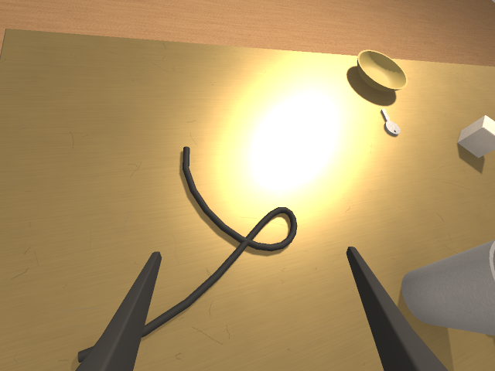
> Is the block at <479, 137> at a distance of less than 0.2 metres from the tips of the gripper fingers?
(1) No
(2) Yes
(1) No
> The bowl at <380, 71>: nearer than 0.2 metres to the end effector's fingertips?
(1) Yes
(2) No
(2) No
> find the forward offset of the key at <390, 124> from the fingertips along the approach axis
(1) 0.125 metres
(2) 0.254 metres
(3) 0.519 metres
(2) 0.254 metres
